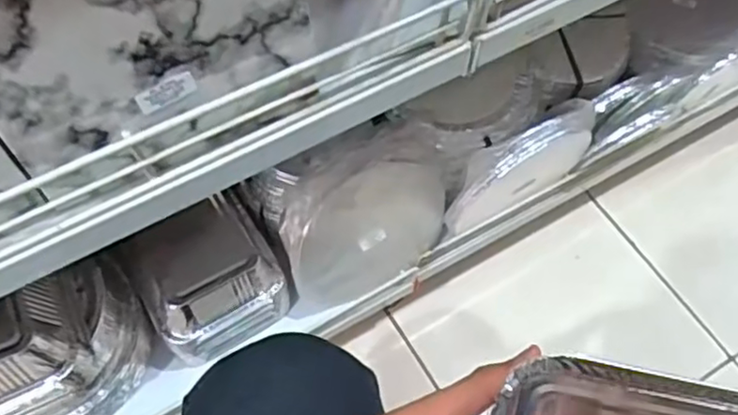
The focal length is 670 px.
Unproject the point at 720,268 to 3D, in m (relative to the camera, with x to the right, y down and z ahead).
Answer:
(0.559, 0.096, 1.062)

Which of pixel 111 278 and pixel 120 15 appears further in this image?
pixel 111 278

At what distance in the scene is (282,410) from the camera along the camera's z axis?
16.63 inches

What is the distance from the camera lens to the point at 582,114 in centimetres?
79.5

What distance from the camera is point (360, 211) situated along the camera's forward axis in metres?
0.737

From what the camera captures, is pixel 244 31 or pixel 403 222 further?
pixel 403 222

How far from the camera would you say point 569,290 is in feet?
3.469

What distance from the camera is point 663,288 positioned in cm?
102.4

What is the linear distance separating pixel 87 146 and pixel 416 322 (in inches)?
27.86

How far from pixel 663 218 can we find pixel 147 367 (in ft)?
2.722

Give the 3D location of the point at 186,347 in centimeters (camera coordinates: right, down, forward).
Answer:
(-20.4, 15.7, 74.6)

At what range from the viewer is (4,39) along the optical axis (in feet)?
1.007

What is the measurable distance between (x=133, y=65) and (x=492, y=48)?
0.854ft

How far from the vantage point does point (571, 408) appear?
380mm

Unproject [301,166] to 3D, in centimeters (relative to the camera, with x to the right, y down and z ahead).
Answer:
(-7.3, -4.5, 72.9)

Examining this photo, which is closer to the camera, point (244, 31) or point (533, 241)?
point (244, 31)

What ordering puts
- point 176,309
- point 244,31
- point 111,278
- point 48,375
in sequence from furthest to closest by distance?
1. point 111,278
2. point 176,309
3. point 48,375
4. point 244,31

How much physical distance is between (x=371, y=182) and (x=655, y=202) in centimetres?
61.6

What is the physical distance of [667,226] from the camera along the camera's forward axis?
1.099 meters

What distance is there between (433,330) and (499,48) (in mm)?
595

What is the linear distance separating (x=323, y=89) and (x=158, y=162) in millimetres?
115

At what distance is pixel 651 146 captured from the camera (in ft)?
3.140

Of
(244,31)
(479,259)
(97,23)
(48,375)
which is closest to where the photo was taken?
(97,23)
